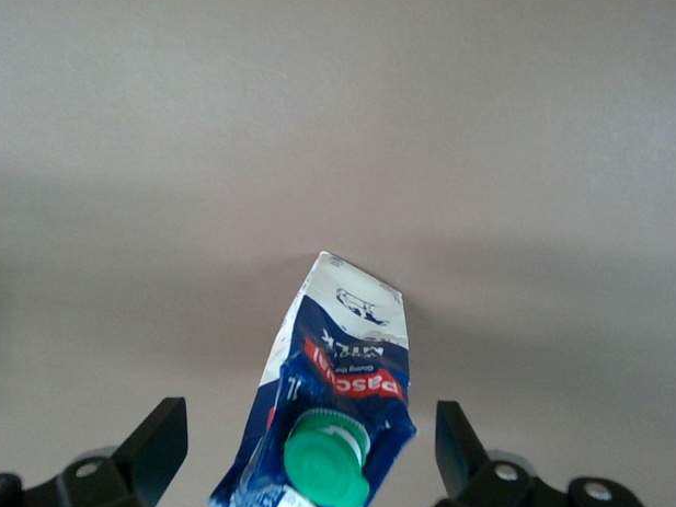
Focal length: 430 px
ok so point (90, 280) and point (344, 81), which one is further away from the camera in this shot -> Point (90, 280)
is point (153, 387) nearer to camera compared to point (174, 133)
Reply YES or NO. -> NO
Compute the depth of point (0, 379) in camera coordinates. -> ~15.8in
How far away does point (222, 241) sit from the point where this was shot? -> ~13.7in
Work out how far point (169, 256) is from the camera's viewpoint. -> ~14.1in
